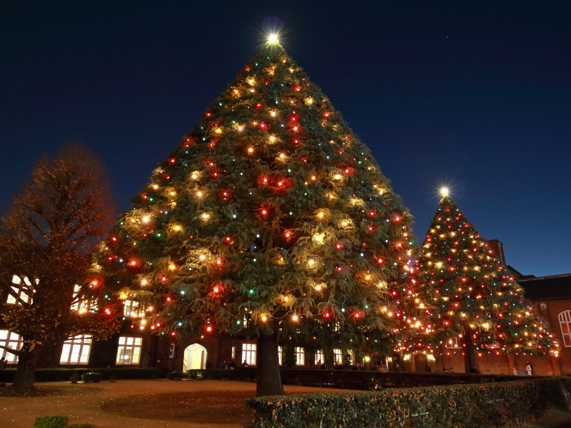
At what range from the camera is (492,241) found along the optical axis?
4589 centimetres

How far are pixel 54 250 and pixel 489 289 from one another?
905 inches

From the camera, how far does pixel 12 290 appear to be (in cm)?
1577

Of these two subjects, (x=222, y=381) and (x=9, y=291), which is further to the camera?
(x=222, y=381)

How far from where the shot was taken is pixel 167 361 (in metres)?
28.8

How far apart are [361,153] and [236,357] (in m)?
26.7

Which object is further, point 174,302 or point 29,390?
point 29,390

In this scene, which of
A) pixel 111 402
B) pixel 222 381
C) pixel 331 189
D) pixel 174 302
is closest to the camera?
pixel 174 302

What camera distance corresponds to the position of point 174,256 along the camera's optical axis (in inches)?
416

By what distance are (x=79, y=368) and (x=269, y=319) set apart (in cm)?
1999

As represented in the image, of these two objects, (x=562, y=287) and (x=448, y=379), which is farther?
(x=562, y=287)

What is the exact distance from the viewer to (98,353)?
82.5 feet

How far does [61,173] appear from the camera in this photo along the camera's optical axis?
56.5 ft

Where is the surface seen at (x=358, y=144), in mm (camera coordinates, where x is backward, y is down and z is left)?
(-13421, -2543, -2671)

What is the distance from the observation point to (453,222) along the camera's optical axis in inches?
948

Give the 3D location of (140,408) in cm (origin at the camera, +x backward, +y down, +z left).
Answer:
(-1221, 648, 486)

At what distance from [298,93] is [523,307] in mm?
18117

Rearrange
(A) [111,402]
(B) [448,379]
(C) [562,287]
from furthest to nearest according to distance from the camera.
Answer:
(C) [562,287]
(B) [448,379]
(A) [111,402]

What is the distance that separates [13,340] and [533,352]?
30.7 metres

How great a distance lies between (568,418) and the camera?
12.7 m

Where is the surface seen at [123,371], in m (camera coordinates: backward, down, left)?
(-24.85, 10.69, 11.01)

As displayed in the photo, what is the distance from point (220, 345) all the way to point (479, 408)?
26722 mm

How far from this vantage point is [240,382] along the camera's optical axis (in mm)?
25955
